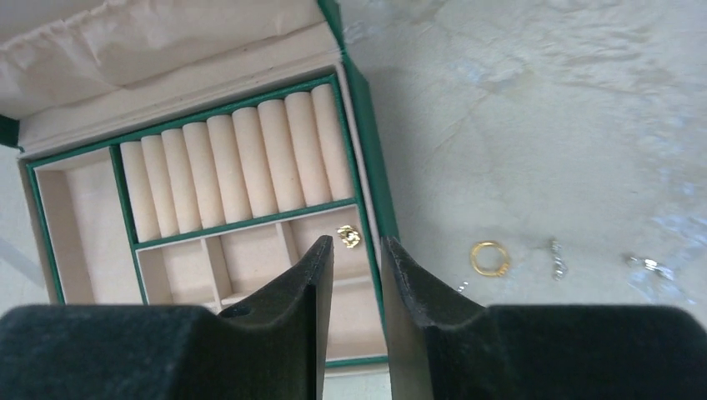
**Question:** Shifting the gripper to the camera's left: is that moving closer to the jewelry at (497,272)?
**Answer:** No

**Question:** If the gripper was sweeping leftward in the camera view to line up with the jewelry and stopped now, which describes its error, stopped short or overshot?
**Answer:** Overshot

**Question:** Would you need to add to the box at (113,262)'s x-coordinate to reach the centre's x?
**Answer:** Yes

**Question:** Would the part of the box at (113,262) be in the half of this photo touching the neighbouring image if the neighbour went on the right?
**Answer:** No

